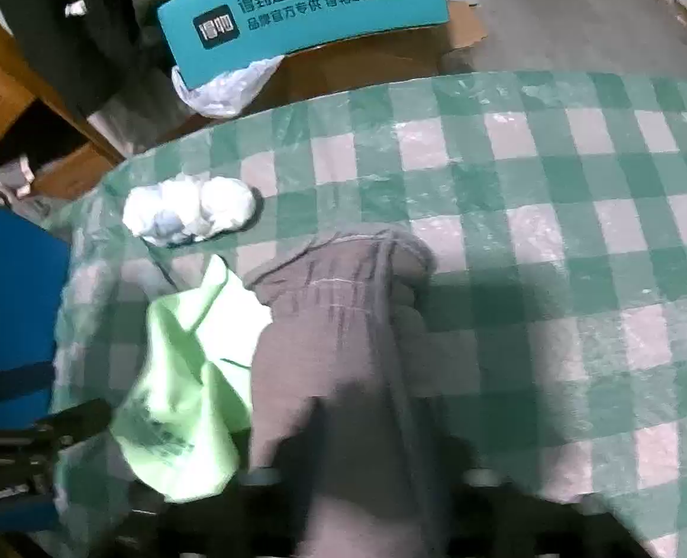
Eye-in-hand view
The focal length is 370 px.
**Question:** Give me the range from the camera to pixel (628, 258). In m, please. Round it. Just the number.
**Answer:** 0.17

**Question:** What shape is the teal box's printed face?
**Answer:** The teal box's printed face is rectangular.

**Question:** What distance is the spot at (187, 209) from the camera at, in m? Round it. Just the number.
**Answer:** 0.22

**Question:** Pixel (249, 213) — depth, in m? Round it. Just the number.
**Answer:** 0.23

**Question:** Estimate depth: pixel (430, 93). In m, please. Round it. Just the number.
**Answer:** 0.22

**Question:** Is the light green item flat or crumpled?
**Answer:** The light green item is crumpled.

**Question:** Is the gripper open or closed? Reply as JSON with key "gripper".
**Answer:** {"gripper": "open"}

